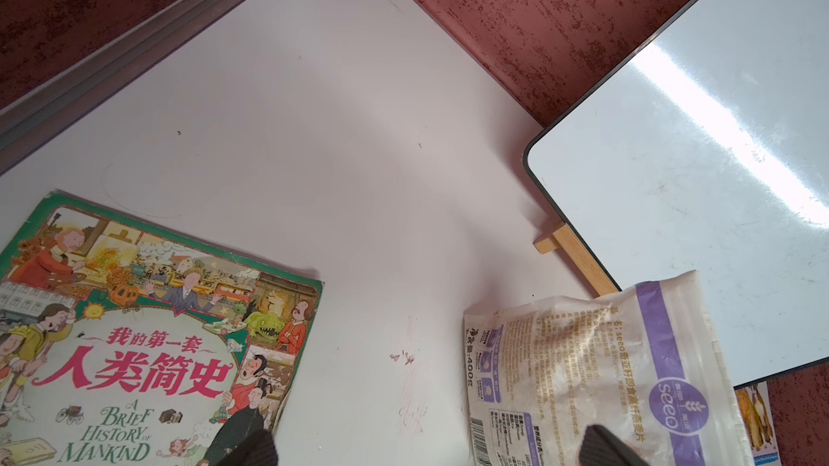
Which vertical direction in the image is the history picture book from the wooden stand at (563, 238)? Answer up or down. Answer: down
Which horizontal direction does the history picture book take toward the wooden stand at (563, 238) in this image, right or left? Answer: right
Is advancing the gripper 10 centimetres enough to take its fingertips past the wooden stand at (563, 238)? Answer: no
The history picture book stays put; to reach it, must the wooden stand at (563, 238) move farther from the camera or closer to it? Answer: closer
